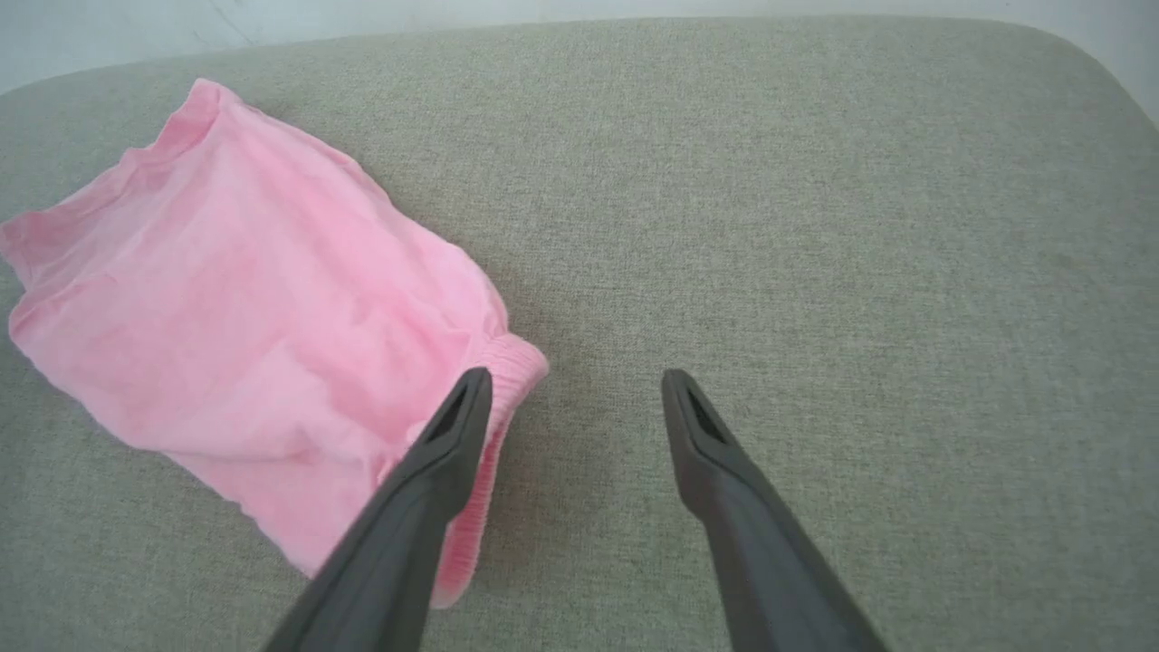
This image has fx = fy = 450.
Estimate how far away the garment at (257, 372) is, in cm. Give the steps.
Physical size ~ 15.1 cm
Edge pixels: (188, 469), (385, 195)
Size in the image = sqrt((385 - 188)**2 + (469 - 195)**2) = 337 px
Depth = focal length * physical size / size in the image = 450 * 15.1 / 337 = 20.2 cm
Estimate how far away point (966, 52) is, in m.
0.29
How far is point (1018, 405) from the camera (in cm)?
17.3
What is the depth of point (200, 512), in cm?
18.6
